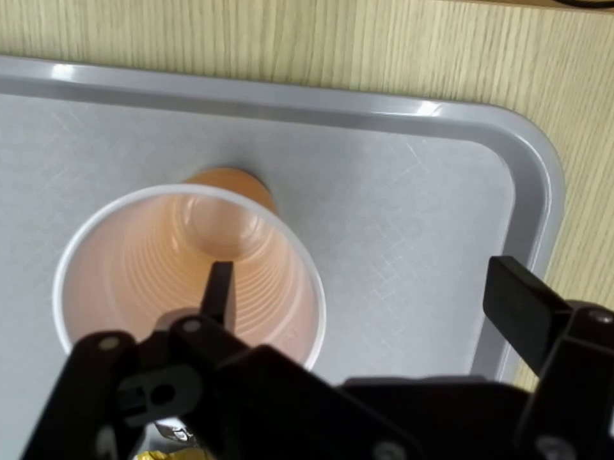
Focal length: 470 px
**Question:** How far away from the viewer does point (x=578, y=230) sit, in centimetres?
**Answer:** 29.2 centimetres

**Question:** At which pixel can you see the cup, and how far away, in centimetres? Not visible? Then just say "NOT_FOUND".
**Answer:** (x=115, y=275), 19.0 centimetres

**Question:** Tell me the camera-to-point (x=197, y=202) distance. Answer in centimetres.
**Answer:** 26.5 centimetres

